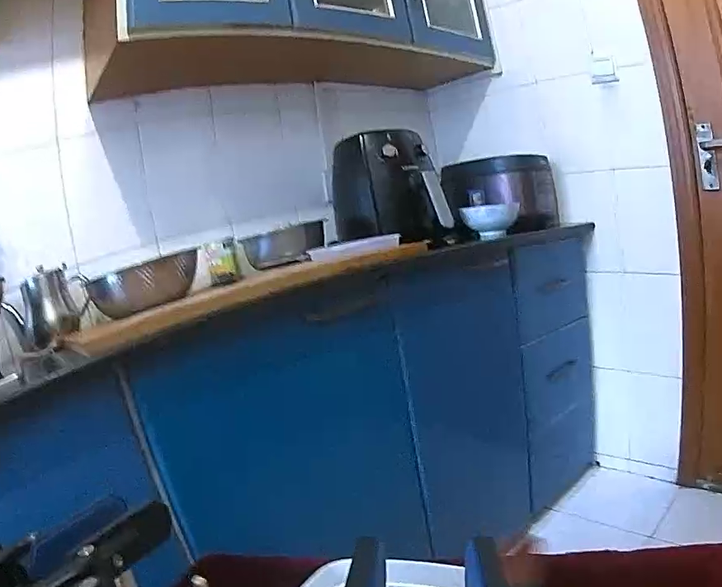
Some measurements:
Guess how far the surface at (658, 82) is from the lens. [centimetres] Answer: Around 111.9 centimetres.
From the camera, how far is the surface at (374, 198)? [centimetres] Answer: Around 115.2 centimetres.
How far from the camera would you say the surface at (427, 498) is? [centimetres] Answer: Around 95.5 centimetres.
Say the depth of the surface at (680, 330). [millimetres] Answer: Around 1215 millimetres.
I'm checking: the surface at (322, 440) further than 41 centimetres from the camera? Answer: Yes.
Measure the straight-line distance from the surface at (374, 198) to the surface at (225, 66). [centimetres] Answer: Around 49.7 centimetres.
